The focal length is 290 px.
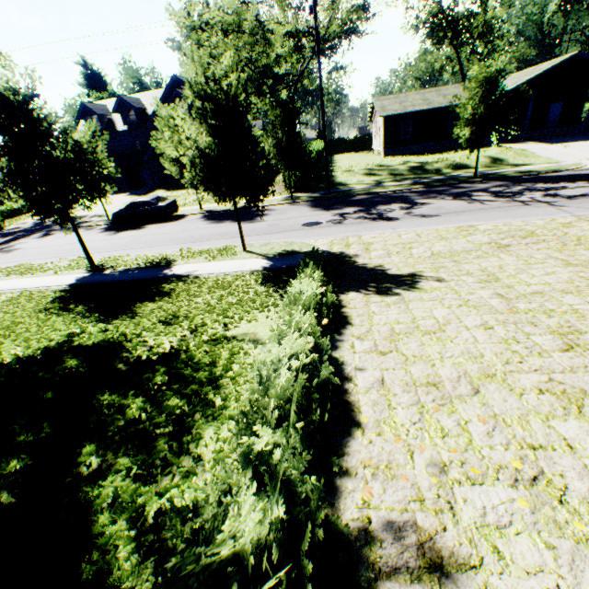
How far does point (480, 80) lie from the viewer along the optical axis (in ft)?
53.2

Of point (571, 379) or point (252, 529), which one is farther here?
point (571, 379)

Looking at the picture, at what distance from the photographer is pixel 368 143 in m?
55.3

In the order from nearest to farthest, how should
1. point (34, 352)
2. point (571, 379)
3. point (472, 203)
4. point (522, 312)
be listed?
1. point (571, 379)
2. point (522, 312)
3. point (34, 352)
4. point (472, 203)

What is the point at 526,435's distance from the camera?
9.91 ft

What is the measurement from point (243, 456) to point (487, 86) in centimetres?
2230

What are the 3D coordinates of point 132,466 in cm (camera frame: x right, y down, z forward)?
(-160, 170, 292)

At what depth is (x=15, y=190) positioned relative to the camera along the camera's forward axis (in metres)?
10.7

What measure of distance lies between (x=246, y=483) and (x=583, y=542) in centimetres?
254

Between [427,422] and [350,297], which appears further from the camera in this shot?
[350,297]

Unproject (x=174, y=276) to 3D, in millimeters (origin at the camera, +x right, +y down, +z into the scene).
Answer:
(-4196, -627, 10289)

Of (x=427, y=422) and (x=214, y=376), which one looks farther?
(x=214, y=376)

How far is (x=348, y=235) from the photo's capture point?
1207 cm

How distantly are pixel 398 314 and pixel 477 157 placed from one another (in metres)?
17.9

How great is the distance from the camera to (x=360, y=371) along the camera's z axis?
4312mm

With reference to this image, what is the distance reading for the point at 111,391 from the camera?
13.5ft

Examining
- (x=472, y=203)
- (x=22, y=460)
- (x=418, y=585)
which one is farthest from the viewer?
(x=472, y=203)

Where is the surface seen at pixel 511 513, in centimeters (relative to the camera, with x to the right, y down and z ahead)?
(176, 177, 239)

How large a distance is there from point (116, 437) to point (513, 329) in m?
5.92

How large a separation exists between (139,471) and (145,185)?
44398 millimetres

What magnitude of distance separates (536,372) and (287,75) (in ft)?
232

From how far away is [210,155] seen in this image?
935cm

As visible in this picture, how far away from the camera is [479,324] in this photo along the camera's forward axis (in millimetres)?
5117
